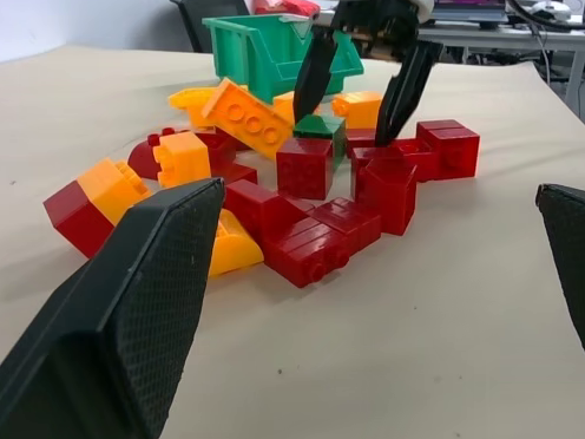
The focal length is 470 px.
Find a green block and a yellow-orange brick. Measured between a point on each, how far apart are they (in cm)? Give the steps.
Green block: pixel (316, 125), depth ~ 34.1 cm
Yellow-orange brick: pixel (182, 157), depth ~ 24.4 cm
Difference across the image ~ 6.9 cm
Depth difference = 34.1 - 24.4 = 9.7 cm
Straight-line distance = sqrt(difference across the image**2 + depth difference**2) = sqrt(6.9**2 + 9.7**2) = 11.9 cm
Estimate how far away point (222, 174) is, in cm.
31.7
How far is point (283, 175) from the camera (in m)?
0.308
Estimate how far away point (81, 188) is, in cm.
23.8
